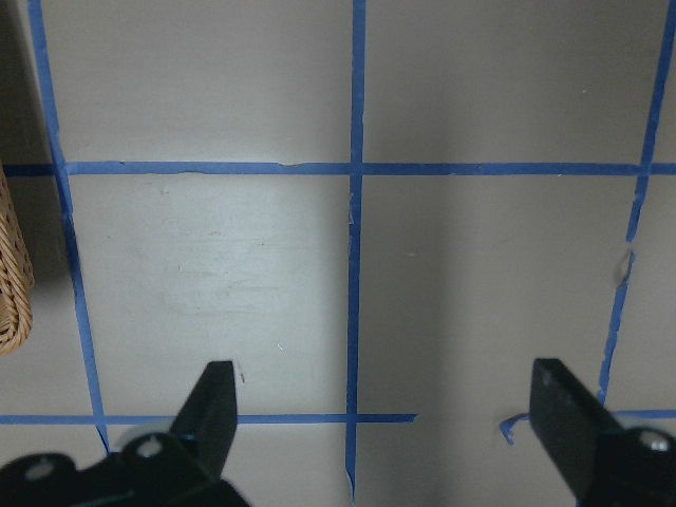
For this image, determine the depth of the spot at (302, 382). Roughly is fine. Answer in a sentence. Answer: The range from the camera to the spot at (302, 382) is 18 in.
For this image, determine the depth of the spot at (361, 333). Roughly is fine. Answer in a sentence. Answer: The range from the camera to the spot at (361, 333) is 18 in.
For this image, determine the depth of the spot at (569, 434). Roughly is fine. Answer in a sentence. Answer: The range from the camera to the spot at (569, 434) is 5 in.
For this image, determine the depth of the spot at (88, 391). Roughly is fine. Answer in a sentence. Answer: The range from the camera to the spot at (88, 391) is 18 in.
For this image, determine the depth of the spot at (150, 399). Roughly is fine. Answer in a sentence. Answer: The range from the camera to the spot at (150, 399) is 18 in.
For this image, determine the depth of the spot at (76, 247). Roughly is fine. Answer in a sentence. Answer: The range from the camera to the spot at (76, 247) is 16 in.
